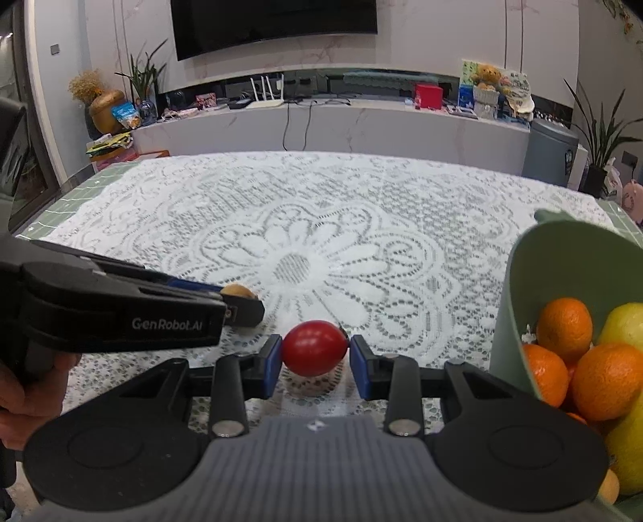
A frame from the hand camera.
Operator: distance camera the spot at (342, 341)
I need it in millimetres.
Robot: 140
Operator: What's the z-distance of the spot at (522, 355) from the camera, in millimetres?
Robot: 80
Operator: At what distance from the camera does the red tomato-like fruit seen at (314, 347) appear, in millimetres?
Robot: 133
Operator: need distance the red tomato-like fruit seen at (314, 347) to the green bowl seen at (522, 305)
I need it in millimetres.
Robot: 130
